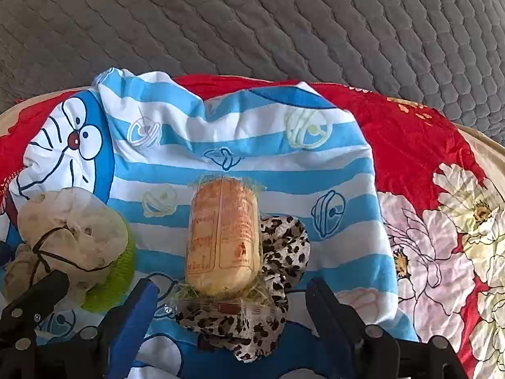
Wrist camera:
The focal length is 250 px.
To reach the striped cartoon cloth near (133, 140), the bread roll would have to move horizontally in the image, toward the left.
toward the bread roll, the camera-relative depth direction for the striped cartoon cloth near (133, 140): closer
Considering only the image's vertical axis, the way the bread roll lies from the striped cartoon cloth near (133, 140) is down.
